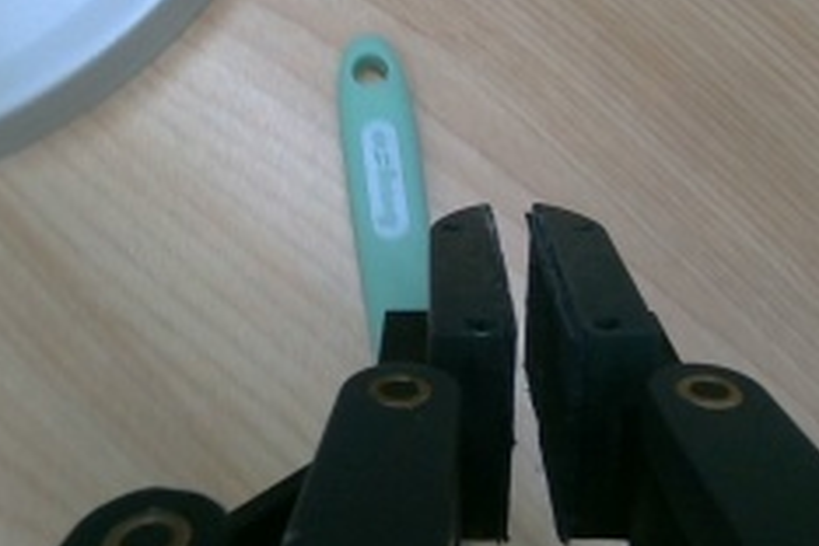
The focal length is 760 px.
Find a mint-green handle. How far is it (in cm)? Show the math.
Position in the image: (379, 124)
Opposite edges: (352, 196), (421, 187)
Size in pixels = √((421 − 352)² + (196 − 187)²) = 70 px
Physical size ≈ 1.4 cm
Distance from the camera = focal length × physical size ÷ size in pixels = 760 × 1.4 ÷ 70 = 15.2 cm
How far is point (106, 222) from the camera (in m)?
0.152
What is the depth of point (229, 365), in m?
0.145
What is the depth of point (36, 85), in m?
0.150
